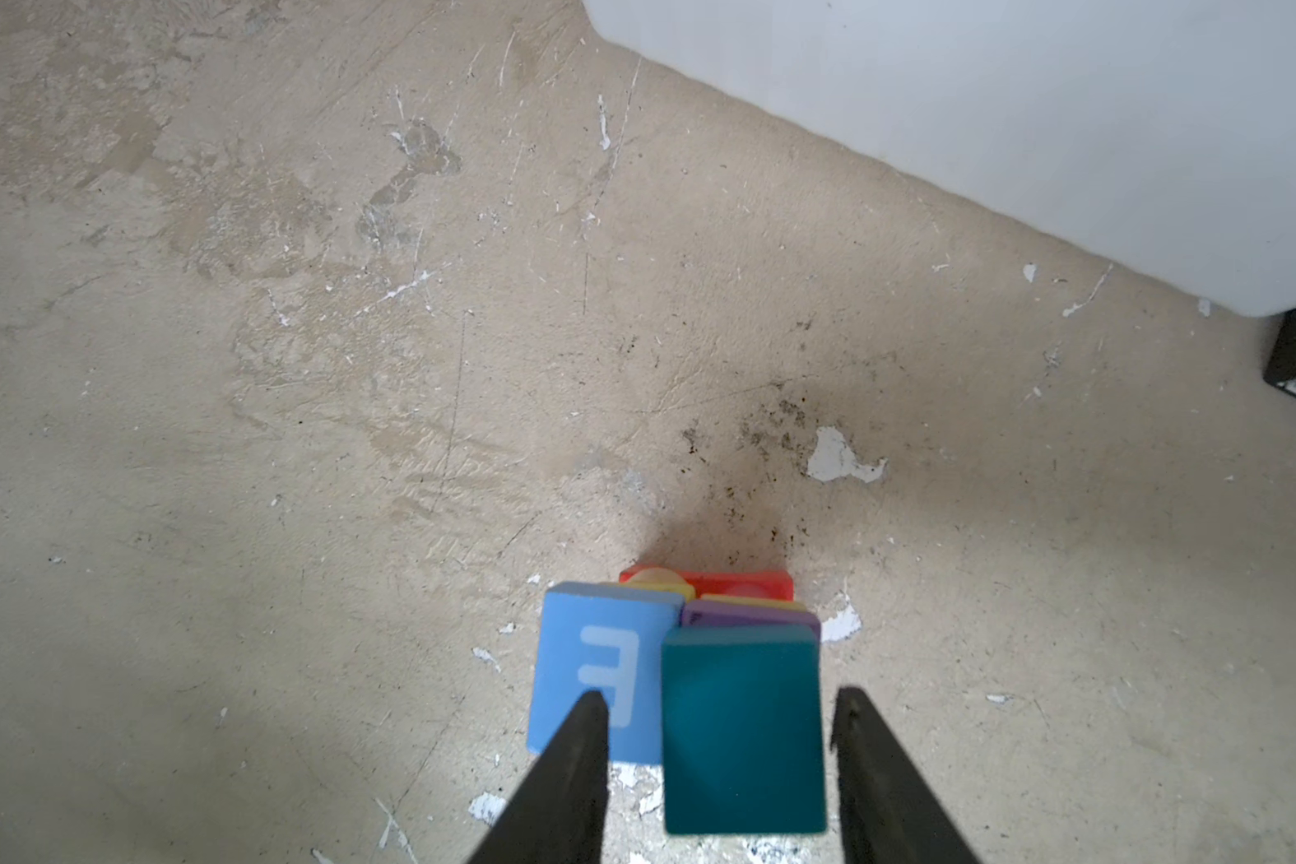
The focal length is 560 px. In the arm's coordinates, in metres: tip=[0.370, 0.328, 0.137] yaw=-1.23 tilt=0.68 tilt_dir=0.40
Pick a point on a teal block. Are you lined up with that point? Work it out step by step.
Teal block: at (737, 730)
Going straight down, the gripper lands at: (712, 722)
Gap right in the picture ≈ 0.005 m
Gap up in the picture ≈ -0.002 m
Picture right, in the arm's axes = (cos(yaw), sin(yaw)) = (cos(-1.23), sin(-1.23)) = (0.334, -0.942)
Picture up, in the arm's axes = (-sin(yaw), cos(yaw)) = (0.942, 0.334)
Move = gap right × picture right + gap up × picture up = 0.005 × (0.334, -0.942) + (-0.002) × (0.942, 0.334) = (0.000, -0.005) m
New position = tip + move = (0.370, 0.328) + (0.000, -0.005) = (0.370, 0.323) m
Length of the move = √(0.000² + (-0.005)²) = 0.005 m
Lined up (within 0.02 m)? 0.005 < 0.02, so yes
